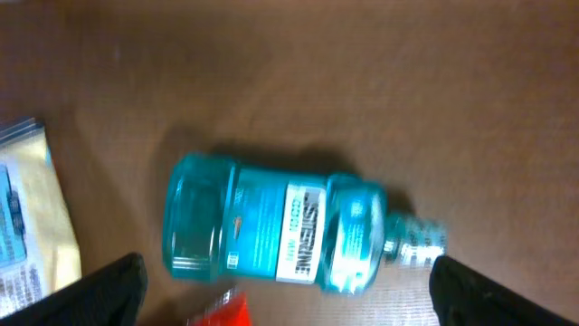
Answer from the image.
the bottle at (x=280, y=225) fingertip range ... 7.7 cm
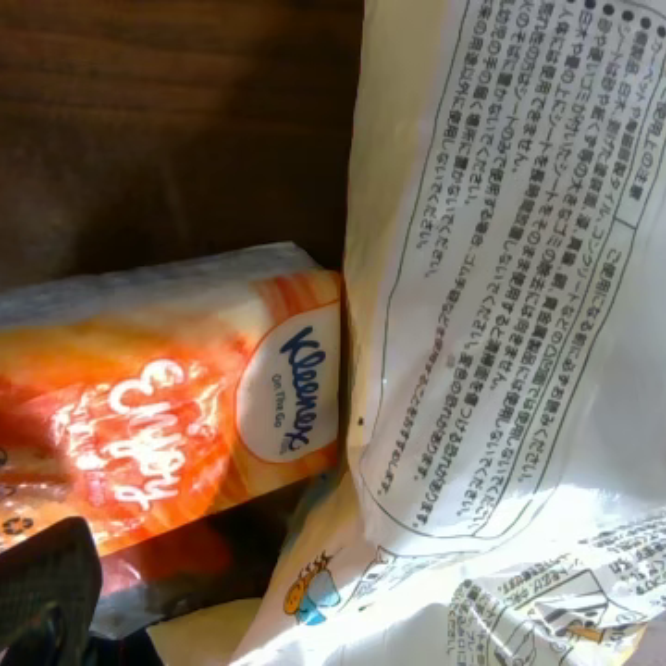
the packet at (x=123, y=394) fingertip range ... 5.2 cm
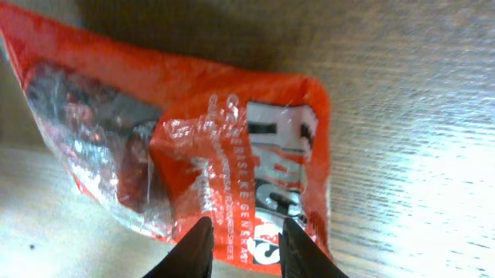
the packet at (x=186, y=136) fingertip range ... 4.2 cm
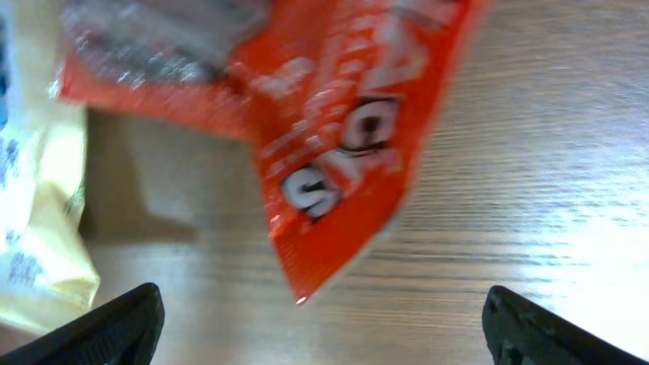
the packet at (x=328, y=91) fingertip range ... 6.3 cm
